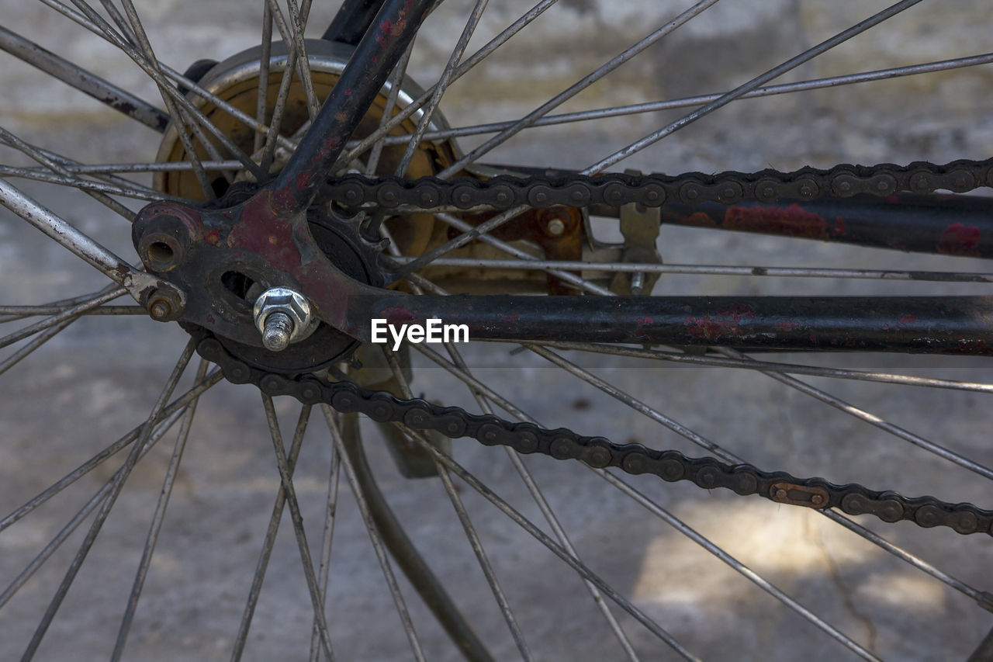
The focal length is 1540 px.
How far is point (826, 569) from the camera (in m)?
0.620
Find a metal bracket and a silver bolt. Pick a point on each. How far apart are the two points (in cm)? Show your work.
Metal bracket: pixel (638, 247), depth ≈ 47.4 cm
Silver bolt: pixel (283, 317), depth ≈ 39.7 cm
Difference in the image plane ≈ 10.1 cm
Depth difference = 47.4 - 39.7 = 7.7 cm
Straight-line distance = sqrt(difference in the image plane^2 + depth difference^2) = sqrt(10.1^2 + 7.7^2) = 12.7 cm
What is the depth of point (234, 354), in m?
0.426
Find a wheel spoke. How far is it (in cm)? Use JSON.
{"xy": [710, 545], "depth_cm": 44.7}
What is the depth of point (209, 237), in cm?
40.1
